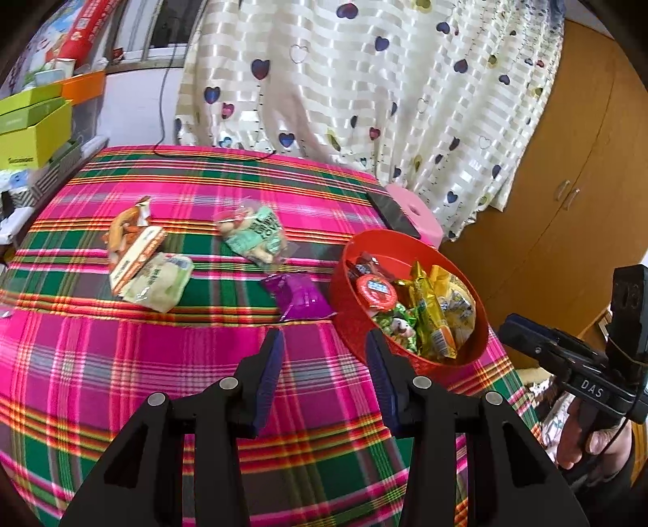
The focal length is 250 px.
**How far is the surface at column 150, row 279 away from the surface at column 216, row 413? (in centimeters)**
19.6cm

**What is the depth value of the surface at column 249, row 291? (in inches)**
10.3in

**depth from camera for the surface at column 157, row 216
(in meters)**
0.288m

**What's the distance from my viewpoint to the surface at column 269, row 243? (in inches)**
10.9in

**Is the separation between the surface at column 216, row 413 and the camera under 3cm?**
No

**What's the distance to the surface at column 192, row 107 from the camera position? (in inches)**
19.2in

